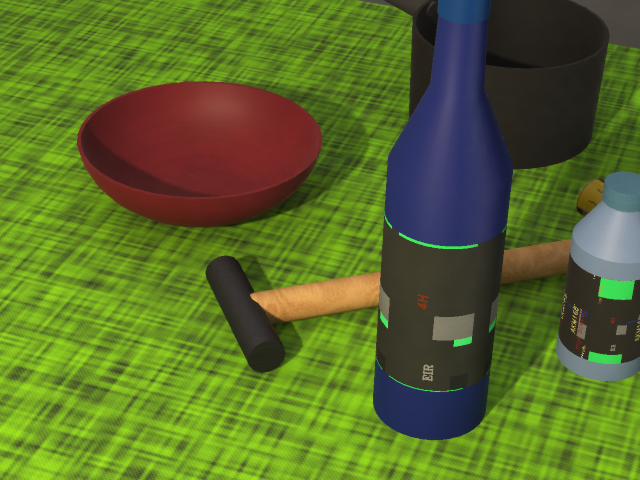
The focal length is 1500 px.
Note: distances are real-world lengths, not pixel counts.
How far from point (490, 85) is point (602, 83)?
226mm

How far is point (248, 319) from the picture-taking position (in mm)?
1039

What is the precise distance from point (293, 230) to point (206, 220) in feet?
0.27

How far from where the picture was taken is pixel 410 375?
953mm

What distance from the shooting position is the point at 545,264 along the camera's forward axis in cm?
112.3

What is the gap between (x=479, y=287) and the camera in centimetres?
91.8

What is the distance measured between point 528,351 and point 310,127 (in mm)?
284

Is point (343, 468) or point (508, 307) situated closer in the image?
point (343, 468)

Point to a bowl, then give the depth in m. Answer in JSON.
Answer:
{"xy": [199, 151], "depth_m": 1.270}

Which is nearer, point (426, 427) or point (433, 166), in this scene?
point (433, 166)

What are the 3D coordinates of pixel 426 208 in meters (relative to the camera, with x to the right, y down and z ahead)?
(0.063, -0.019, 0.885)

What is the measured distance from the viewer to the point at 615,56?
4.834 feet

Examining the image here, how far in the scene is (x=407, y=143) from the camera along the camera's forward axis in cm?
88.8

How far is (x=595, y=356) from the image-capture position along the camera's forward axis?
102.5 cm

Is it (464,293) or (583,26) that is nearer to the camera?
(464,293)

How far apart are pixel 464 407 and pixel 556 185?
1.131 ft

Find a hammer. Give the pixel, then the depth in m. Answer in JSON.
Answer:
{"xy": [333, 297], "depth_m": 1.074}

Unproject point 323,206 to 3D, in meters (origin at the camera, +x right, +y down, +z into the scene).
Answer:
(0.003, -0.027, 1.218)

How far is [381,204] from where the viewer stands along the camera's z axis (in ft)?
4.01
